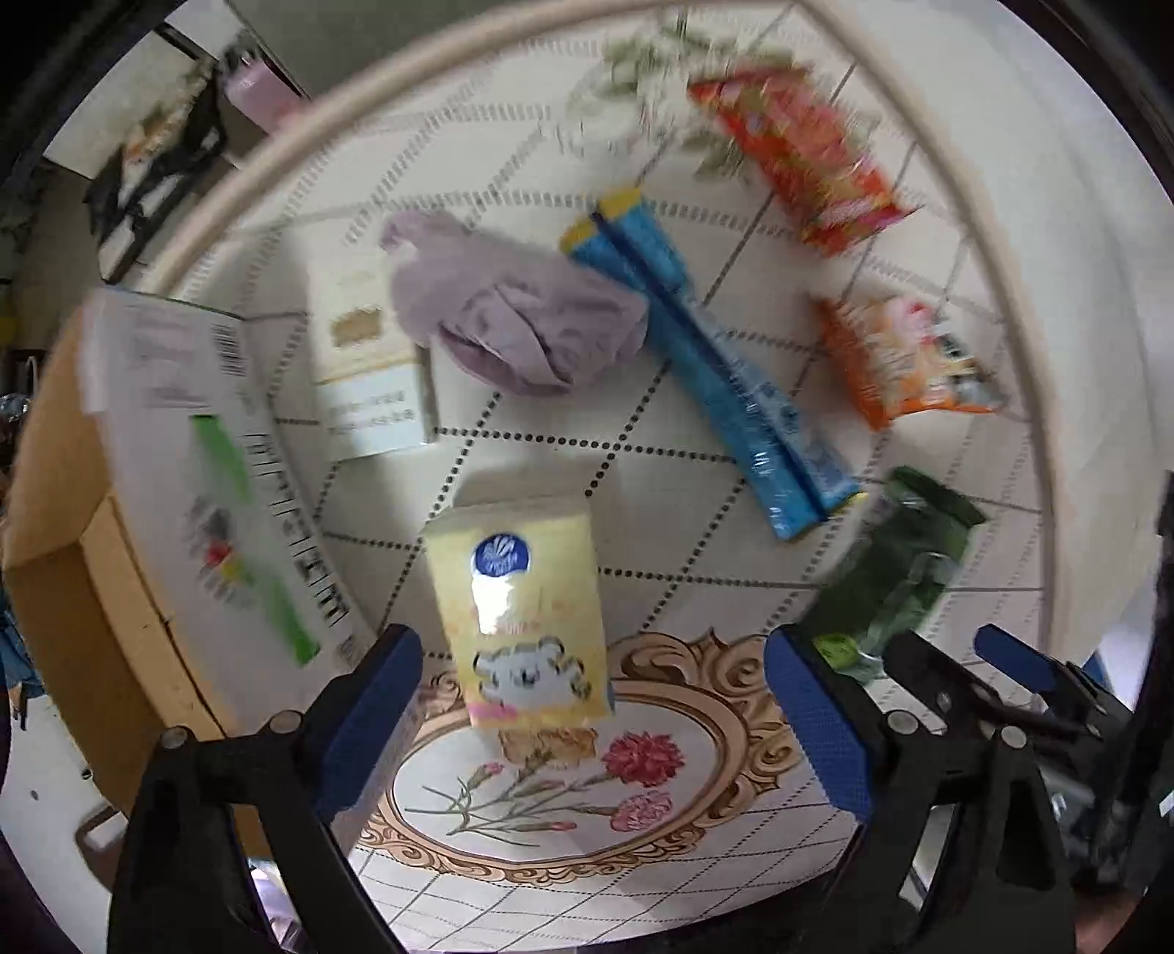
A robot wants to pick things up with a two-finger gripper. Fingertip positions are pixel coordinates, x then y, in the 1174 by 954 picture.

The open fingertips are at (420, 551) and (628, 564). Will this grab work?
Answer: Yes

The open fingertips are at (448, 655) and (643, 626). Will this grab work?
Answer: Yes

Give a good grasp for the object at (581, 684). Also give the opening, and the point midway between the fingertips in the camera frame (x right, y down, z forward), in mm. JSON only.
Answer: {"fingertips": [[426, 567], [631, 578]], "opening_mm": 87, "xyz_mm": [-27, 31, 182]}

